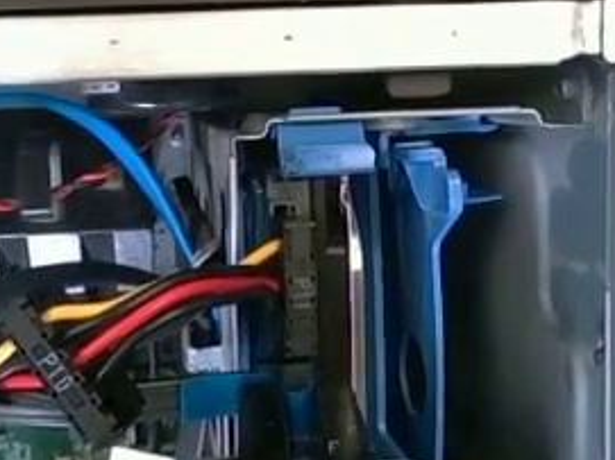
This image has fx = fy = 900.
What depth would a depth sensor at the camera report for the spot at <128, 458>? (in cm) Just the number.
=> 24.9
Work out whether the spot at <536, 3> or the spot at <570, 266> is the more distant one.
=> spot at <570, 266>
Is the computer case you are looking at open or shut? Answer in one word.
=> Open
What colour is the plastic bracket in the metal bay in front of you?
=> The plastic bracket is blue.
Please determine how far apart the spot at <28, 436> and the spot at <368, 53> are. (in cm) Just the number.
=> 21.1
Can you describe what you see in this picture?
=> I see the inside of a computer case, with red, yellow, black and blue cables on the left and a metal bay holding blue plastic brackets on the right.
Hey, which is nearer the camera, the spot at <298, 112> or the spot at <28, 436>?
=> spot at <298, 112>
